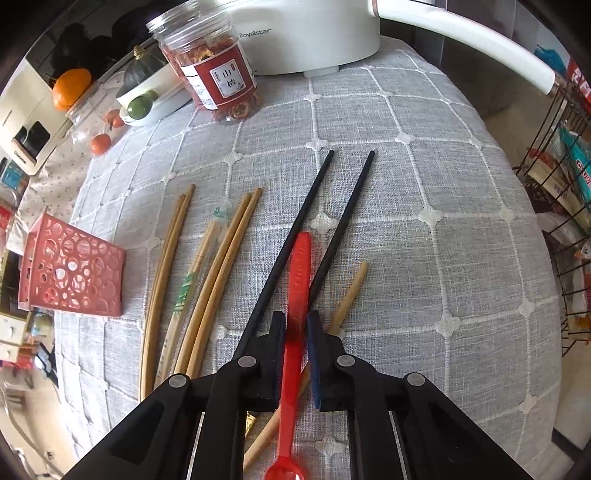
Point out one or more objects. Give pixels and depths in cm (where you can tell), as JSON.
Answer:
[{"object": "red spoon", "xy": [299, 280], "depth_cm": 12.5}, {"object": "white pot", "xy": [306, 33]}]

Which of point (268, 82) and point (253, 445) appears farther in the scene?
point (268, 82)

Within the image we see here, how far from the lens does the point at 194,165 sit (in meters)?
0.184

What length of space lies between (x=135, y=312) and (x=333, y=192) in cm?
18.2

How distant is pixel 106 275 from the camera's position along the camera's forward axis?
0.483 feet

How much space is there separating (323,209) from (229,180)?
0.262 ft

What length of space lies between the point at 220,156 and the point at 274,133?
0.051 m

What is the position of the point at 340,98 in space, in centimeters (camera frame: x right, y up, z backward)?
(4.0, 15.3, -17.4)

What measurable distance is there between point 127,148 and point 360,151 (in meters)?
0.319

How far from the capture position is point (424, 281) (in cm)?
11.7

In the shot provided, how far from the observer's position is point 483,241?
11.3cm

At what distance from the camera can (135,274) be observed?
0.534 ft

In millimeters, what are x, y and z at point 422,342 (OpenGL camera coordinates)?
(69, -46, -107)

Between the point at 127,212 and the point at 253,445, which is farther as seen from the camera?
the point at 127,212

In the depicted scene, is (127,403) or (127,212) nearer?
(127,403)

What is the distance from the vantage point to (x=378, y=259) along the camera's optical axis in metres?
0.127

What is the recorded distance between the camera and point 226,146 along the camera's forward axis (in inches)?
7.15

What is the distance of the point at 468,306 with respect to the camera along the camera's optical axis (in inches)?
4.16
